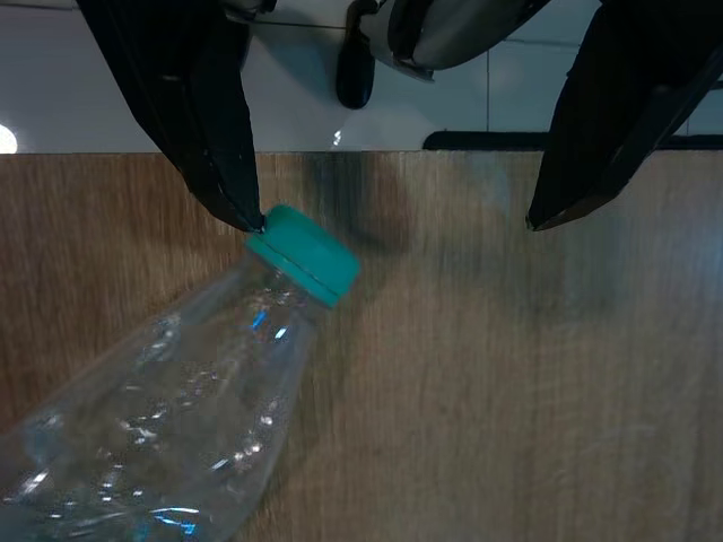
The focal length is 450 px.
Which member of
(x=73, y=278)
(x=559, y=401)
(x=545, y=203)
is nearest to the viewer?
(x=545, y=203)

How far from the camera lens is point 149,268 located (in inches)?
5.80

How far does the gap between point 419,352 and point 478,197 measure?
66 millimetres

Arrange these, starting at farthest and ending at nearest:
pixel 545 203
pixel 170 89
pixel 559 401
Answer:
pixel 559 401, pixel 545 203, pixel 170 89

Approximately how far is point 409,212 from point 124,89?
0.377 feet

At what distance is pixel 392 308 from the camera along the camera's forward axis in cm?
17.4

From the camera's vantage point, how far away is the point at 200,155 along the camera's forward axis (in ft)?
0.251

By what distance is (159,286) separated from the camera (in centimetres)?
14.8

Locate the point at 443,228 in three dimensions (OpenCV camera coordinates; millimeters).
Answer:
(32, -20, 175)

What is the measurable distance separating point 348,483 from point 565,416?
104 mm

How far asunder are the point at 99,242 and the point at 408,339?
11.4cm

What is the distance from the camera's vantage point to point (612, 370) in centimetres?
20.6

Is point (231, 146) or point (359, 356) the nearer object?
point (231, 146)

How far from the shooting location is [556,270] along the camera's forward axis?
191mm

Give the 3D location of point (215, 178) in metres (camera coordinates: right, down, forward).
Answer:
(-0.027, -0.018, 0.082)

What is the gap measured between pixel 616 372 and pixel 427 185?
0.418 feet

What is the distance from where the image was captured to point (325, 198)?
0.157m

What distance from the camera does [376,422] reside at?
180mm

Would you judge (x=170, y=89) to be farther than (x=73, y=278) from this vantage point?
No

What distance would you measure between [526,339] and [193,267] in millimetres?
138

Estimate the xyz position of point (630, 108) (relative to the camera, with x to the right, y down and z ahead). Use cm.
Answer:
(4.3, -2.7, 7.1)

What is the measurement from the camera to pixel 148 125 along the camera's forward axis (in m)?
0.073
